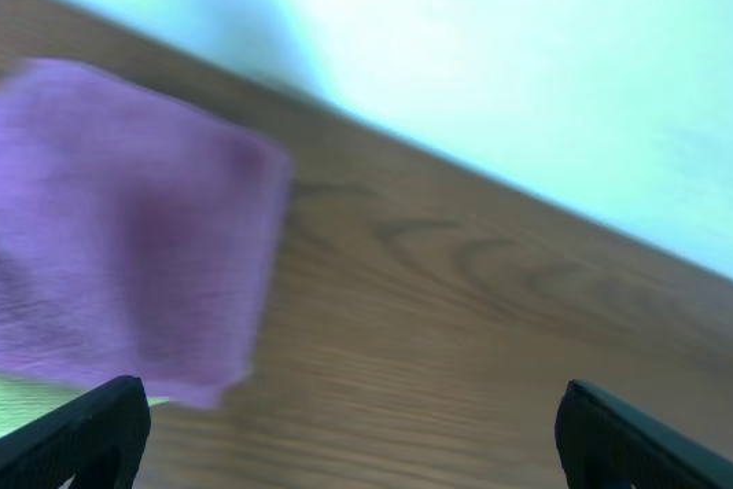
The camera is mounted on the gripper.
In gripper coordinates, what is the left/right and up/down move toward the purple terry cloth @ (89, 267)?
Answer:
11.3 cm left; 2.3 cm down
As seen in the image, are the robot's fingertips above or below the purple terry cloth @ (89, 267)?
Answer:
below
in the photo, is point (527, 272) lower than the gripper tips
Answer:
no
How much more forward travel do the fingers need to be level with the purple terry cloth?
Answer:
9.9 cm
